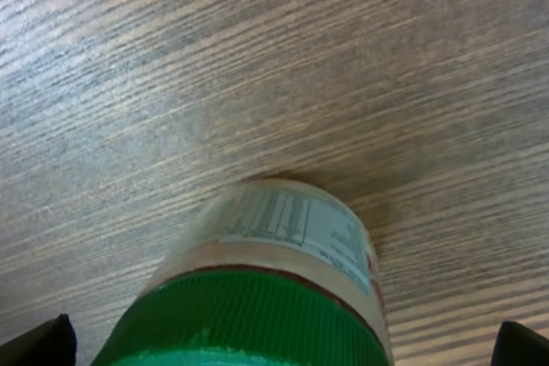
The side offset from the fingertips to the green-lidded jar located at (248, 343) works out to 5 millimeters left.
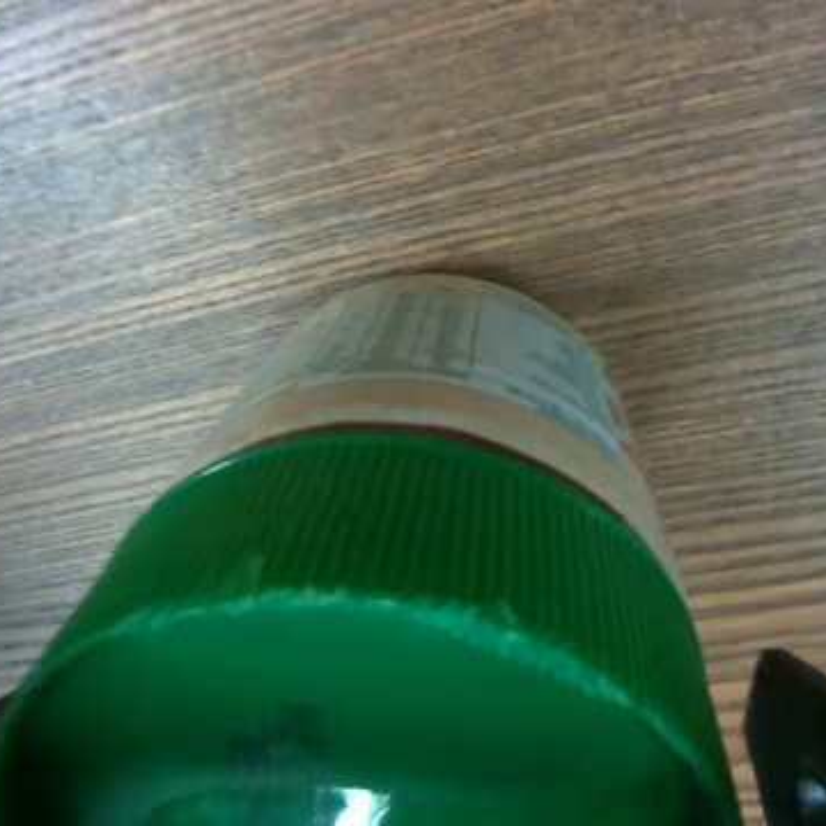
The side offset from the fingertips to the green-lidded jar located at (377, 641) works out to 4 millimeters left.
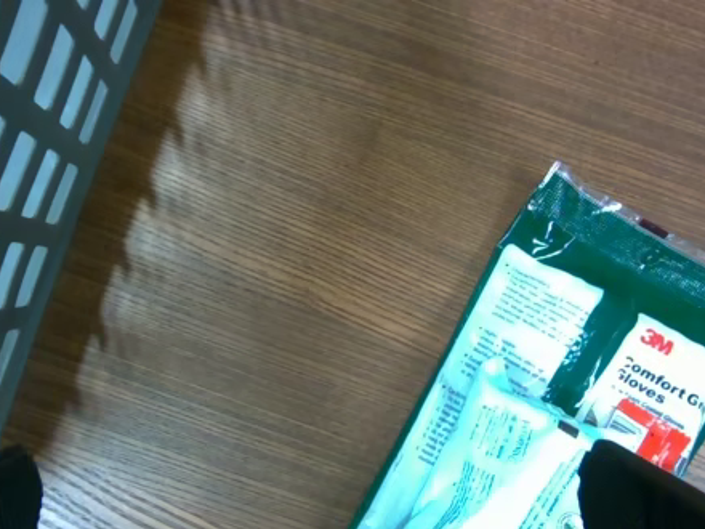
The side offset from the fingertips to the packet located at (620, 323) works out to 152 millimeters right.
